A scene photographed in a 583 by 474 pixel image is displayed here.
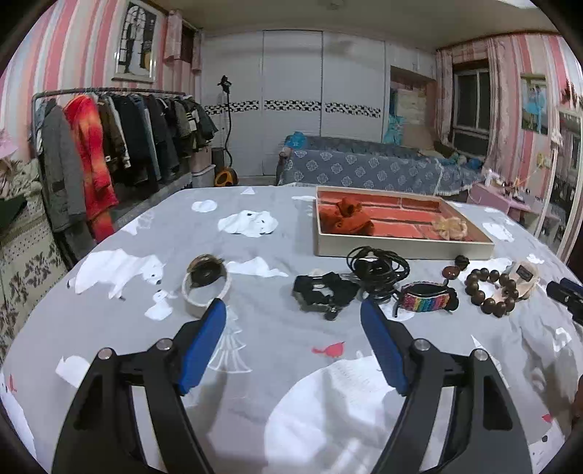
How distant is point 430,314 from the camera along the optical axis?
20.7 centimetres

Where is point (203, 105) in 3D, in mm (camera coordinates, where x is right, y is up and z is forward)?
(-1431, 2164, 2950)

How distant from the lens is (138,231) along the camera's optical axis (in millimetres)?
353

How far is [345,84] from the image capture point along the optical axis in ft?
9.133

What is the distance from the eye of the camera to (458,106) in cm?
235.0

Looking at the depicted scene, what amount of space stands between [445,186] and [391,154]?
1.424 meters

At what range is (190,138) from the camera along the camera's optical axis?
1.909 meters

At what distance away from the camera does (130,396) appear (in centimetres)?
5.0

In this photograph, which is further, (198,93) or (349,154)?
(198,93)

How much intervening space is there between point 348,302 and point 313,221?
0.697 feet

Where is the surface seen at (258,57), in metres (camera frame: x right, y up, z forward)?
(-0.510, 2.779, 2.579)

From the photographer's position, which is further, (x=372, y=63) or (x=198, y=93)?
(x=198, y=93)

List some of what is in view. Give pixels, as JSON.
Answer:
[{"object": "rainbow-striped band clip", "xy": [425, 301]}, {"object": "coiled black cord", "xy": [379, 266]}]

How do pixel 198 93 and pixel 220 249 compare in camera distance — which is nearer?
pixel 220 249

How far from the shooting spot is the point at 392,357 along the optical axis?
0.224 feet

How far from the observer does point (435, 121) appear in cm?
277.2

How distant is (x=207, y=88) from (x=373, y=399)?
3946mm

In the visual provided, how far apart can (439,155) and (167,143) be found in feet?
11.398
